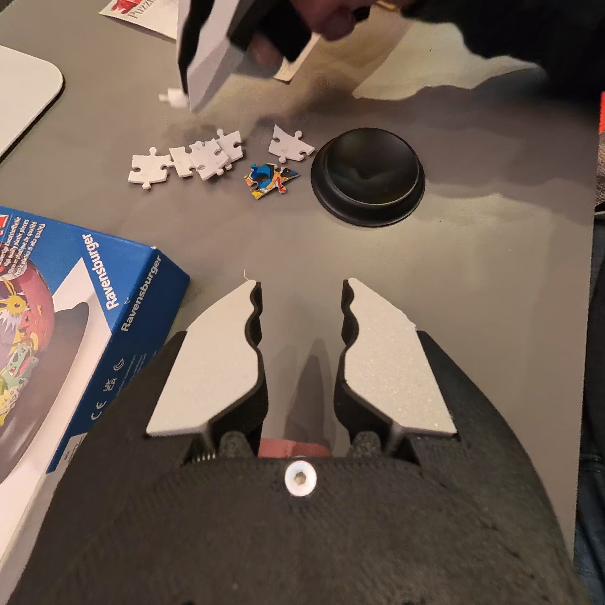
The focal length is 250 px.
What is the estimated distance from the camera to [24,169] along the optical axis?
0.202 m

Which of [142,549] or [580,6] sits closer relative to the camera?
[142,549]

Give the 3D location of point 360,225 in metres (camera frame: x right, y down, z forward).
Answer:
(0.044, -0.058, 0.192)

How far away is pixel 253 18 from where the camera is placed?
0.463 ft

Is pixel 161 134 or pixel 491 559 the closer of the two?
pixel 491 559

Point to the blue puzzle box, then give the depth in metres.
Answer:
[82, 311], 0.124 metres

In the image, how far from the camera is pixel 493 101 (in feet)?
0.752

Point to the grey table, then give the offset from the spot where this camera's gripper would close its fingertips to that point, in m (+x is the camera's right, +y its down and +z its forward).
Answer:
(458, 294), offset (0.111, 0.005, 0.038)

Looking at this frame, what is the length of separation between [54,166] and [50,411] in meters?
0.201

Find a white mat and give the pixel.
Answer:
(23, 91)

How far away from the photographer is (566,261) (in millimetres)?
189

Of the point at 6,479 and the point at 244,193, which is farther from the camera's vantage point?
the point at 244,193

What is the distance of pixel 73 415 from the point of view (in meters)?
0.113

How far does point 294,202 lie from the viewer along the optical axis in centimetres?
19.9

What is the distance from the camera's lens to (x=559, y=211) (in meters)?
0.200

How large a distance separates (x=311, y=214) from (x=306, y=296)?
0.066m

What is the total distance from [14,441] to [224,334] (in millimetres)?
109

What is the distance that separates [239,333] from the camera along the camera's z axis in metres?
0.090

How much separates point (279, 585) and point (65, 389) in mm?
129

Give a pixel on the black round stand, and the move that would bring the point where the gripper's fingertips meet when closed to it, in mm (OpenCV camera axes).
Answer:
(366,176), offset (48, -84, 48)

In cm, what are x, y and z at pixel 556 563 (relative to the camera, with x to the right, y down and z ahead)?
(4.2, 4.3, 4.2)
